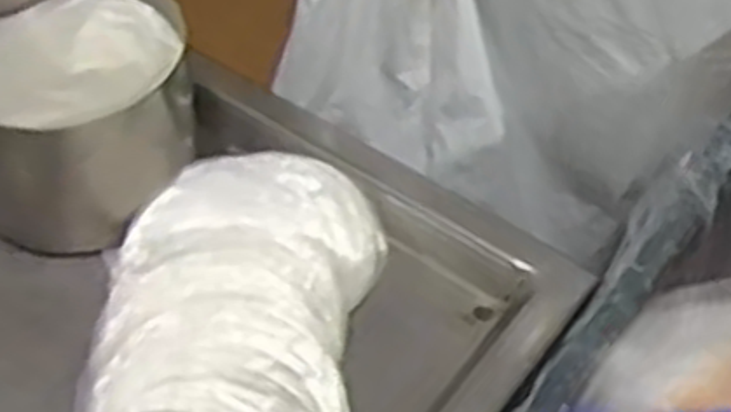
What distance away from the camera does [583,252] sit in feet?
2.771

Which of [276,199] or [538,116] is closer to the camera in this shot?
[276,199]

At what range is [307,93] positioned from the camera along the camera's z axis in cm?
81.6

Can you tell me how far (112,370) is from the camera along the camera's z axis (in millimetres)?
635

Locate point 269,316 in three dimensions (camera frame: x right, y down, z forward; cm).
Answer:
(-5.1, 5.9, 64.3)

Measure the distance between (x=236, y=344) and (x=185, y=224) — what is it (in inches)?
3.38

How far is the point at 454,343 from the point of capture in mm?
665

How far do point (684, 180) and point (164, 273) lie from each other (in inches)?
12.03

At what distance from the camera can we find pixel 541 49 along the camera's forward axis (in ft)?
2.406

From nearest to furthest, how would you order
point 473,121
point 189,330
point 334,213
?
point 189,330
point 334,213
point 473,121

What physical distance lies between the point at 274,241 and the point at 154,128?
92 millimetres

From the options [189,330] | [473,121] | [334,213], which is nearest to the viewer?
[189,330]

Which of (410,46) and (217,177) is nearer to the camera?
(217,177)

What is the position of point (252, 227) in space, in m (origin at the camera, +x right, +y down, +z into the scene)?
(-0.064, 0.012, 0.680)

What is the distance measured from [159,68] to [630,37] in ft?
0.913

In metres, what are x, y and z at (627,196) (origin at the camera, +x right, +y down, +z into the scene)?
(0.174, -0.006, 0.785)

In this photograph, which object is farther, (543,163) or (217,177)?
(543,163)

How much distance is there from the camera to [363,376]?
65.3 centimetres

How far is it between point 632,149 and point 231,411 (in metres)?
0.311

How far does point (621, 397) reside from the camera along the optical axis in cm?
41.1

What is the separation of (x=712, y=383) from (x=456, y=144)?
0.423 metres

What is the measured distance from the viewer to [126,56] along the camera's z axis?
28.23 inches

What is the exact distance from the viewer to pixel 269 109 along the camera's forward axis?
763 millimetres
